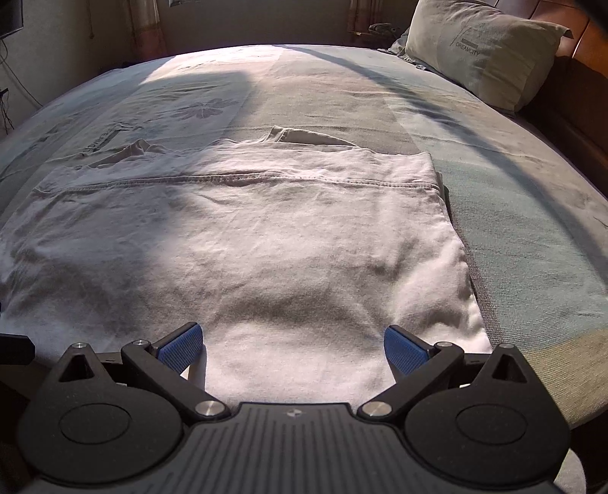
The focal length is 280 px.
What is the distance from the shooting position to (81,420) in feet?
0.135

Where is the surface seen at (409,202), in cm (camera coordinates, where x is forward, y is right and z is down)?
(21.2, 9.2, -4.6)

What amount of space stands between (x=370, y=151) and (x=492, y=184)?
153mm

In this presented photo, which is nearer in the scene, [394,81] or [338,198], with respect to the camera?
[338,198]

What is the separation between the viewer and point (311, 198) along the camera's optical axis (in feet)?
0.701

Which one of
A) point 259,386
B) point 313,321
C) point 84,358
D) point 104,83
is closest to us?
point 84,358

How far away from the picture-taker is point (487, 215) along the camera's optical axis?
0.732ft

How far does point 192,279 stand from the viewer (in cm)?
16.5

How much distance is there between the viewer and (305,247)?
0.584ft

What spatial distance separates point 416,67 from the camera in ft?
2.589

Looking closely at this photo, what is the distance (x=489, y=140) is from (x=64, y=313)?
1.877 feet

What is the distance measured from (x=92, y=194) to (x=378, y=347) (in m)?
0.294

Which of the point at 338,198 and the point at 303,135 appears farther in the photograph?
the point at 303,135

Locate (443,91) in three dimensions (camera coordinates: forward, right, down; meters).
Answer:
(0.539, 0.370, -0.418)

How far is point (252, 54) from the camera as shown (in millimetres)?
828

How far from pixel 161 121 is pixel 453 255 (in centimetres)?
44.5

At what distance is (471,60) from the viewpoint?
0.512 m

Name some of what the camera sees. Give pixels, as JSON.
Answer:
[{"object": "grey pillow", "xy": [490, 49]}]
